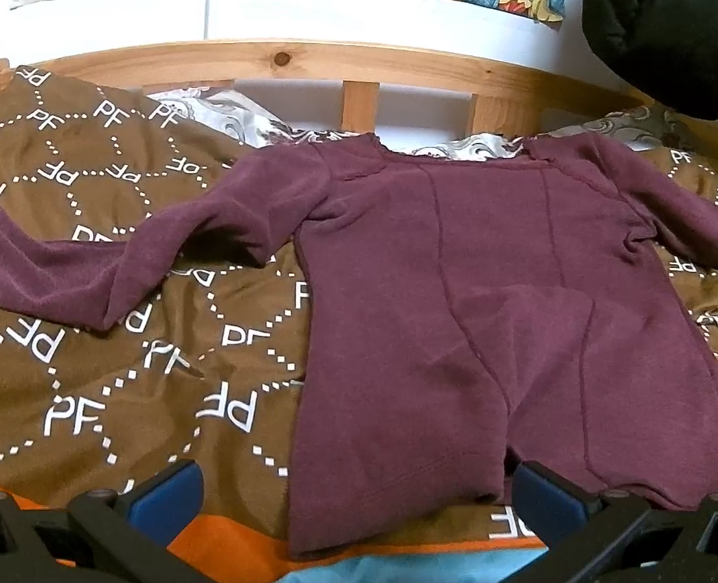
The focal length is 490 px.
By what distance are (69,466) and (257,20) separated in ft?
1.986

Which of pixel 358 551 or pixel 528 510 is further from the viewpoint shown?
pixel 358 551

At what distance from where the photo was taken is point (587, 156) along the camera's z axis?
54.3 centimetres

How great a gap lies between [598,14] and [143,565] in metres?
0.614

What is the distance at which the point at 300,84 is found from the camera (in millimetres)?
603

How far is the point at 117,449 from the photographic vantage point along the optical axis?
20.8cm

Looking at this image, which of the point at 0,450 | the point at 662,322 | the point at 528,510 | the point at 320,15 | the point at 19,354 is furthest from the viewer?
the point at 320,15

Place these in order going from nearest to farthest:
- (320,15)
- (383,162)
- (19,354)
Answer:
(19,354) < (383,162) < (320,15)

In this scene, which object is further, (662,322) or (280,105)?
(280,105)

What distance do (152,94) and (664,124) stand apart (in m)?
0.689

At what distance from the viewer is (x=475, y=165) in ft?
1.688

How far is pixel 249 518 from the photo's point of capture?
0.193 m

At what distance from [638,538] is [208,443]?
19.0 centimetres

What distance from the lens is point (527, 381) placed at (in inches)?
11.21

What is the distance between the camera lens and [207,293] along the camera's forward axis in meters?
0.337

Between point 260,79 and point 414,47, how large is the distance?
0.209 m

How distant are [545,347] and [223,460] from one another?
21.9cm

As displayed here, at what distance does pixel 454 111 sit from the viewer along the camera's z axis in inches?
26.42

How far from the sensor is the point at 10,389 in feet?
0.670

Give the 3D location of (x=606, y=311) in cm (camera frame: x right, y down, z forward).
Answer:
(20.5, 1.2, 36.6)

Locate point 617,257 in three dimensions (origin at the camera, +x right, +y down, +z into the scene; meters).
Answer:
(0.261, -0.040, 0.442)

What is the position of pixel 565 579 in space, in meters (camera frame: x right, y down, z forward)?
(0.031, 0.042, 0.058)

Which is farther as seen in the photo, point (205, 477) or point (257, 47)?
point (257, 47)
